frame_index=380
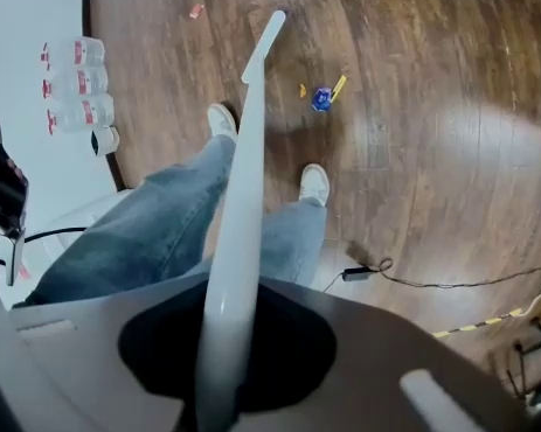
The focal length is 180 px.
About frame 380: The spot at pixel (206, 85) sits 599 mm from the camera.
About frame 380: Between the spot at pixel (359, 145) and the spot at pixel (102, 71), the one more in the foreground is the spot at pixel (359, 145).
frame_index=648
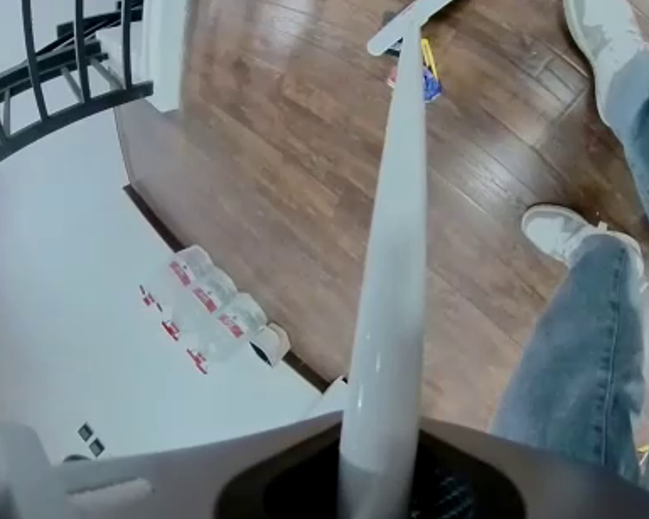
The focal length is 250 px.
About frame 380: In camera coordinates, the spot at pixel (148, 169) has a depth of 1041 mm.
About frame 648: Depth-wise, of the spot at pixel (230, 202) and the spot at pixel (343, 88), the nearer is the spot at pixel (343, 88).
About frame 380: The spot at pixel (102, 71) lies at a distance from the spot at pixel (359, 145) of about 1828 mm.
